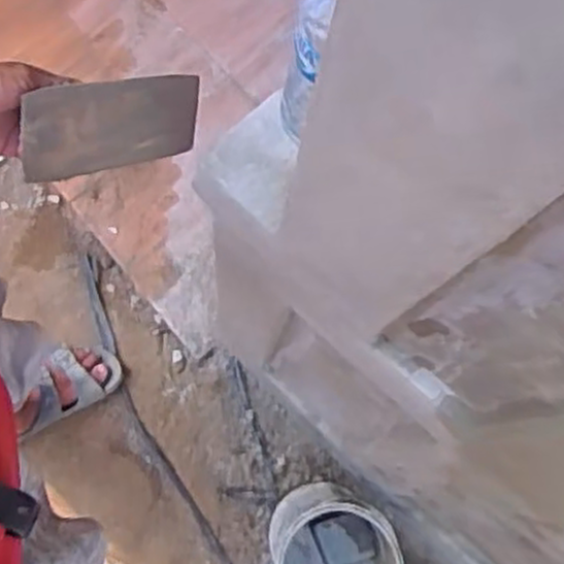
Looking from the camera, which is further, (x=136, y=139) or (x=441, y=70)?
(x=136, y=139)

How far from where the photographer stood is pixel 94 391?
131.4 cm

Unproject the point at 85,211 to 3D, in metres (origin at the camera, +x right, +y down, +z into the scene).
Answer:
(-0.354, -0.126, 1.409)

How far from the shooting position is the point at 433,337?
0.560 m

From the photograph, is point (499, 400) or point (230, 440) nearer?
point (499, 400)

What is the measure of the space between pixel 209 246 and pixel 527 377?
96.1 centimetres

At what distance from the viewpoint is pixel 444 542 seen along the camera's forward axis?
1.254m

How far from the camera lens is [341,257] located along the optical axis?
520 millimetres

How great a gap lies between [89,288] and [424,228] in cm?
108.0

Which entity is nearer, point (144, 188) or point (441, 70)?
point (441, 70)

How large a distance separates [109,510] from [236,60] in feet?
2.614

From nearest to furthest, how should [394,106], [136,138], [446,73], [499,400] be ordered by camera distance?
[446,73] < [394,106] < [499,400] < [136,138]

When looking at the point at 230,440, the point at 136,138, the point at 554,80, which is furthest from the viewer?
the point at 230,440

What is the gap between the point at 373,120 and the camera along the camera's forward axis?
12.94 inches

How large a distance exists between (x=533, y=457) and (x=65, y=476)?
2.855 ft

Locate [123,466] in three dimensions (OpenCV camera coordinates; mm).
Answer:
(-256, 288, 1316)

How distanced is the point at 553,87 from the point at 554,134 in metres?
0.021

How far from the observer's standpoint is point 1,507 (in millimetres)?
524

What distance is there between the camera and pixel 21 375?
2.730 ft

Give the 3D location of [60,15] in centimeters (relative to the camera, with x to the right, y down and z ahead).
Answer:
(-41.9, -50.1, 142.8)

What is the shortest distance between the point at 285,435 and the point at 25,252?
54.8 cm

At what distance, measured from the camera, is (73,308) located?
137.5 cm

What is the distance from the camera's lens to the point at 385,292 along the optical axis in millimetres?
514
